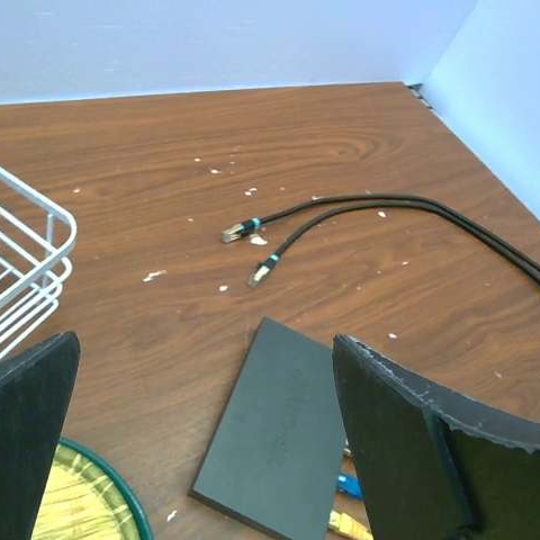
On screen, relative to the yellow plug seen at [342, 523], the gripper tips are higher.
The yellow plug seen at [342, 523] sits 25.4 centimeters from the gripper's fingertips.
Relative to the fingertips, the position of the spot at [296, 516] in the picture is lower.
